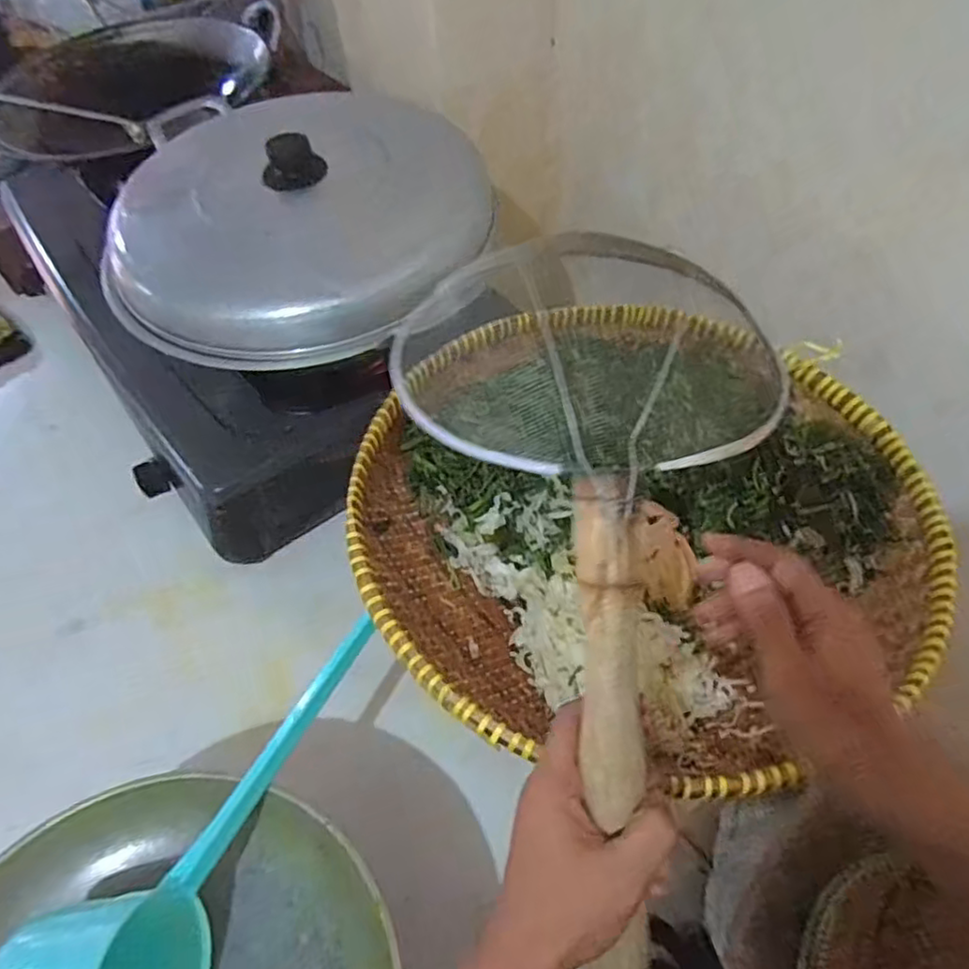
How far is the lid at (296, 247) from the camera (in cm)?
58.0
